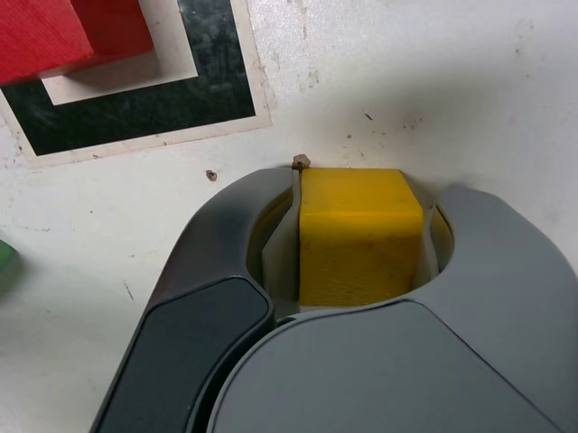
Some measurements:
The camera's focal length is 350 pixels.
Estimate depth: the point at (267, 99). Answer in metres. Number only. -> 0.136
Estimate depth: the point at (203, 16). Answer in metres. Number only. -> 0.123
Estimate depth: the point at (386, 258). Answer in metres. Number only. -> 0.109
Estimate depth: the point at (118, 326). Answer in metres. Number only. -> 0.197
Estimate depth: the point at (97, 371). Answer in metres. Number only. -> 0.217
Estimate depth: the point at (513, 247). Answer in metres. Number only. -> 0.076
